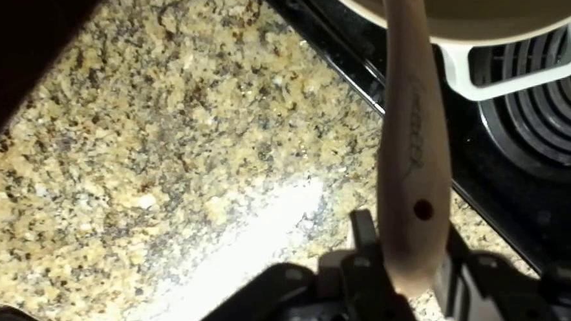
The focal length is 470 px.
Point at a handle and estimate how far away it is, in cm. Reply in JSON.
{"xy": [414, 134], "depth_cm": 14.9}
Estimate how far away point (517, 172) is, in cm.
42.7
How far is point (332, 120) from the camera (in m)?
0.443
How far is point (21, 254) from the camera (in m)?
0.462
